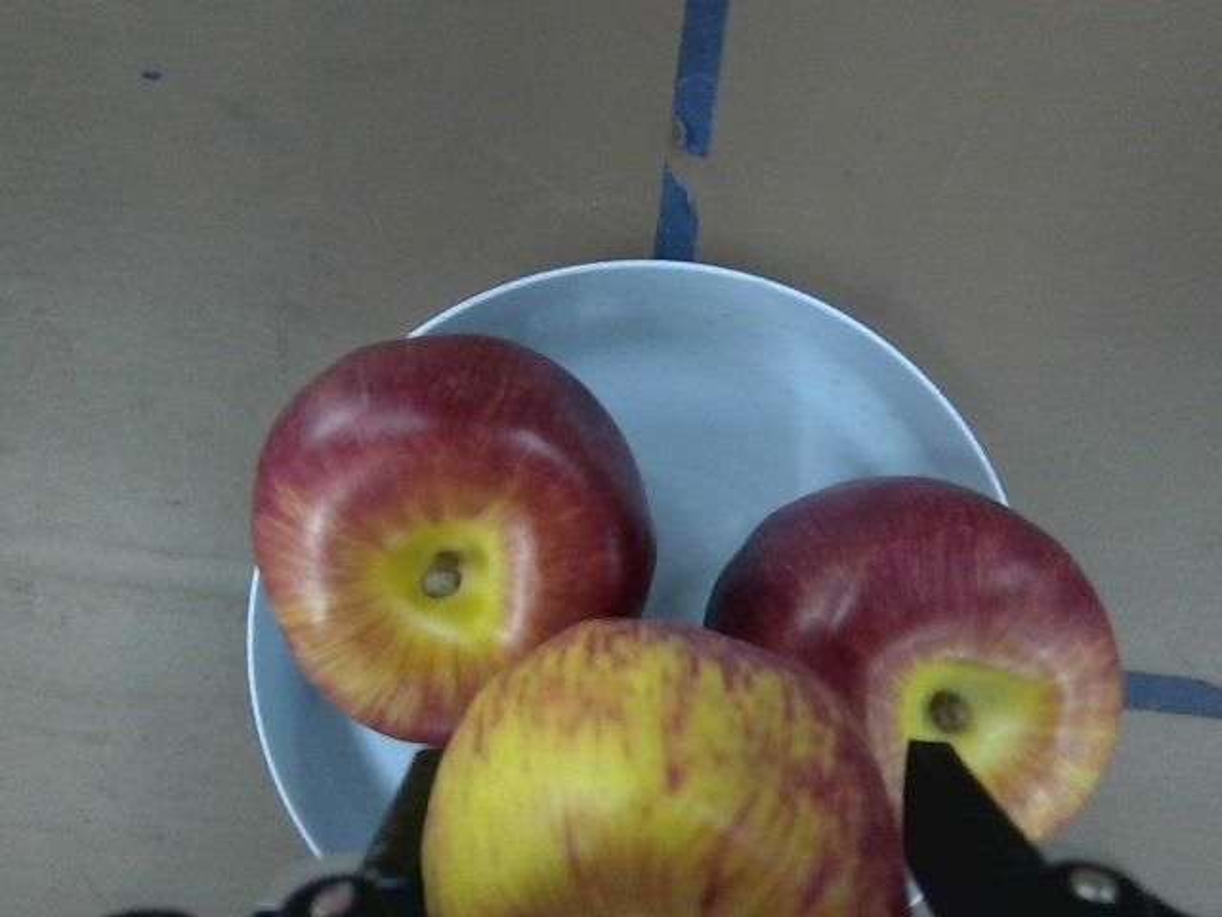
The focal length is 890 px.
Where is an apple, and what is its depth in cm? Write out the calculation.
Position in the image: (451, 511)
Edges: (278, 623), (605, 411)
Size in the image = sqrt((605 - 278)**2 + (623 - 411)**2) = 390 px
Physical size ~ 6.8 cm
Depth = focal length * physical size / size in the image = 890 * 6.8 / 390 = 15.5 cm
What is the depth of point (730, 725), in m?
0.110
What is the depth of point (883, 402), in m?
0.205
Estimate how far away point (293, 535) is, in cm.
15.0
